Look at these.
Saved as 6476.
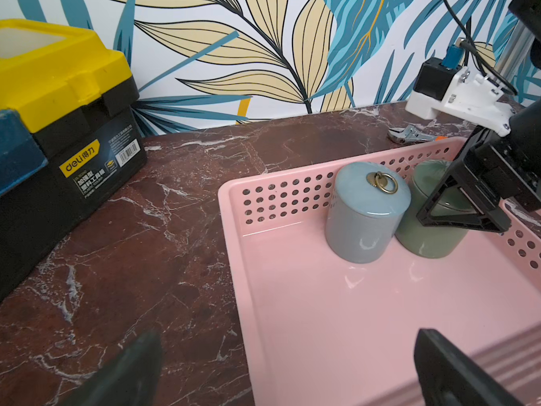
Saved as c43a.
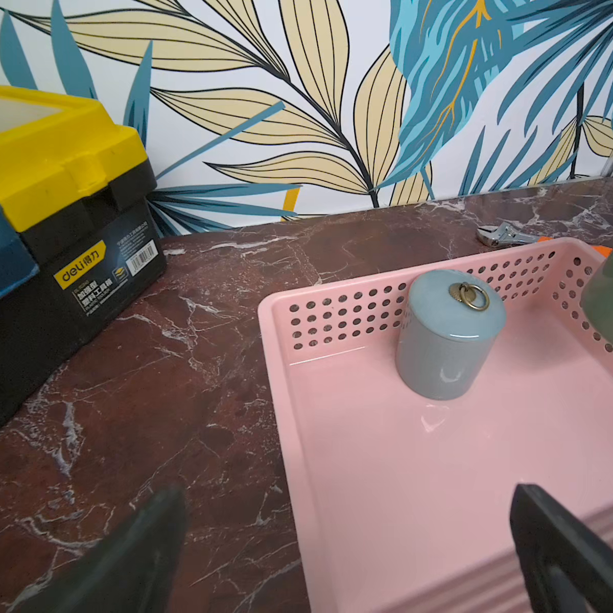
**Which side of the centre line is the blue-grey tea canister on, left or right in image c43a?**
right

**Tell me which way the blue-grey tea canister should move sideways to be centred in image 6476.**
left

